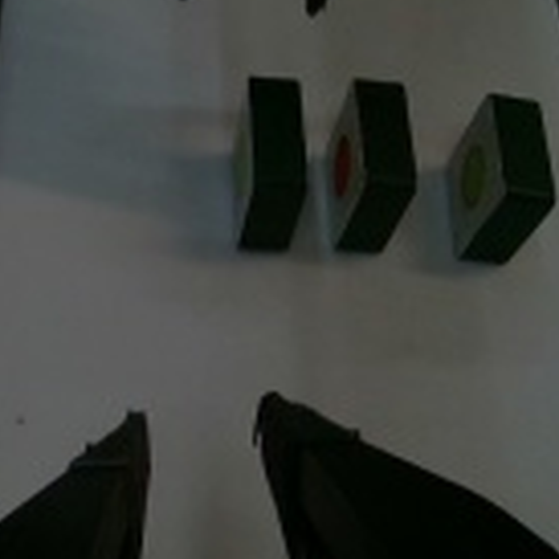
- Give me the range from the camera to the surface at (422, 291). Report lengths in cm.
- 26.7 cm.
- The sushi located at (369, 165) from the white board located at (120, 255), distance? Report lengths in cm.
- 9.8 cm.
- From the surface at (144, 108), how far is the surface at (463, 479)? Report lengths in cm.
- 17.1 cm.
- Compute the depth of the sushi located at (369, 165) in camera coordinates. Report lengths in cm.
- 23.7 cm.
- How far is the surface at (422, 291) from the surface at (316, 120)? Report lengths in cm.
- 7.3 cm.
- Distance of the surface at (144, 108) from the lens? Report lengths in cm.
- 27.2 cm.
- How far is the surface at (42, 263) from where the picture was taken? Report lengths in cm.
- 23.7 cm.
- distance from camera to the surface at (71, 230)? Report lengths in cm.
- 24.4 cm.
